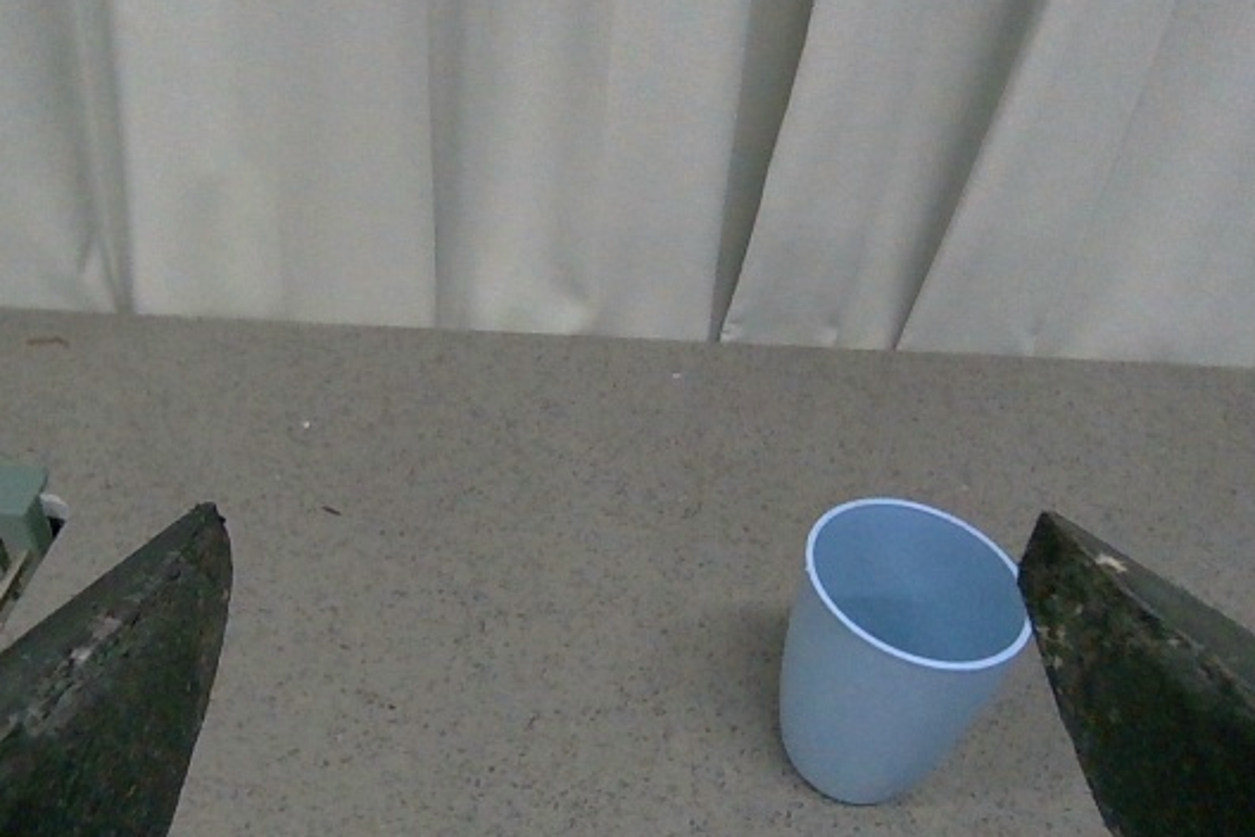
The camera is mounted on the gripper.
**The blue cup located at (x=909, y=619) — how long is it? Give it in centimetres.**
11.8

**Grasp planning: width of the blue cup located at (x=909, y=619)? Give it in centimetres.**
7.5

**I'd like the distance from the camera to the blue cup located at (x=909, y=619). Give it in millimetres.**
389

